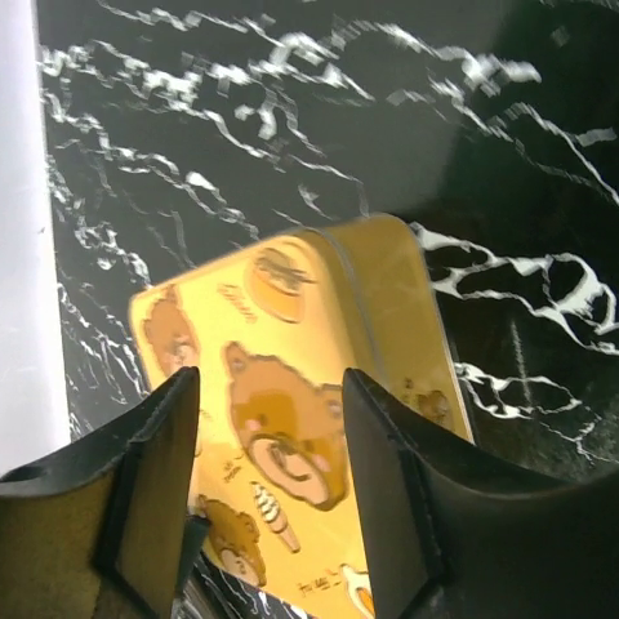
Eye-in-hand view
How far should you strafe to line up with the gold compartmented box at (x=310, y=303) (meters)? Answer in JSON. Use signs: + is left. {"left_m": -0.015}
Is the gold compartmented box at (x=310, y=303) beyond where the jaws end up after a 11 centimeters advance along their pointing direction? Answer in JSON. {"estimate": false}
